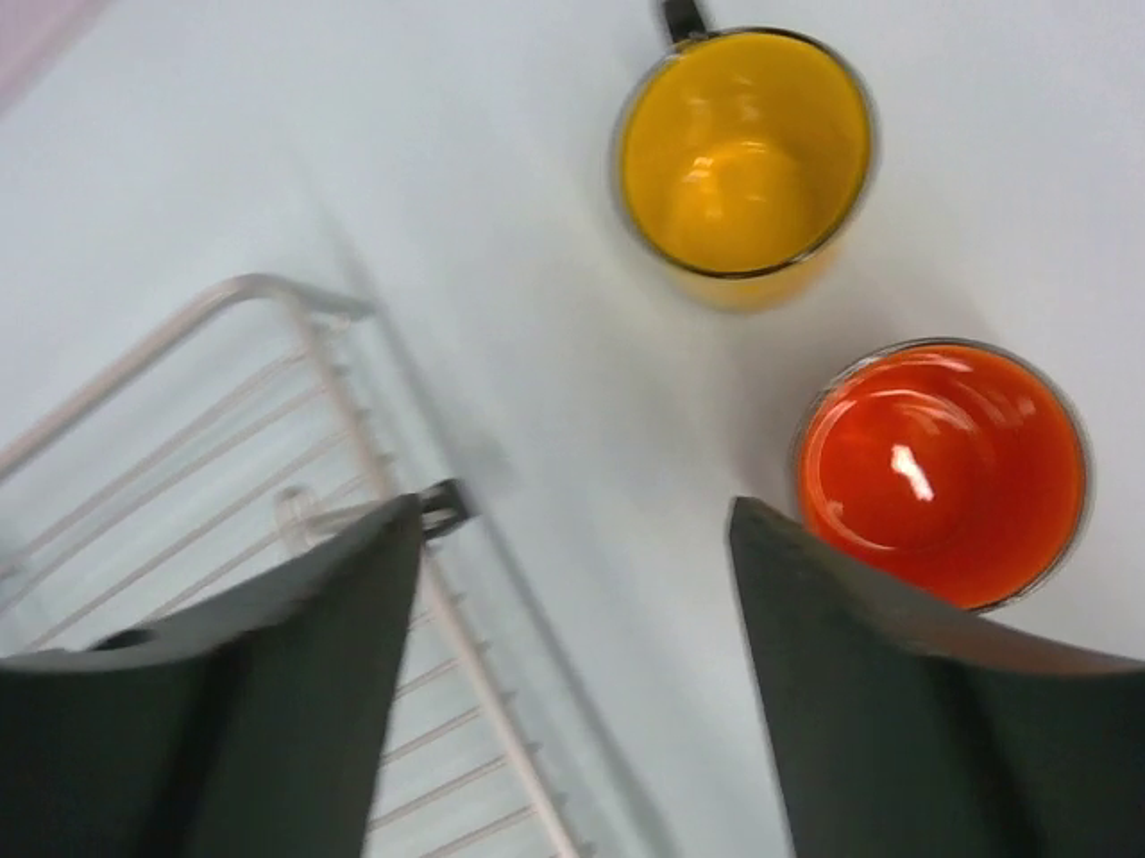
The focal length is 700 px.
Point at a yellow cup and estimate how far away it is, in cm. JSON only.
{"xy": [743, 159], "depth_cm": 31.6}
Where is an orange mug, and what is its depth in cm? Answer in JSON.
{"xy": [940, 469], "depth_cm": 28.4}
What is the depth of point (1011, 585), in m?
0.216
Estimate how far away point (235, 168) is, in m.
0.401
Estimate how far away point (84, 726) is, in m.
0.051
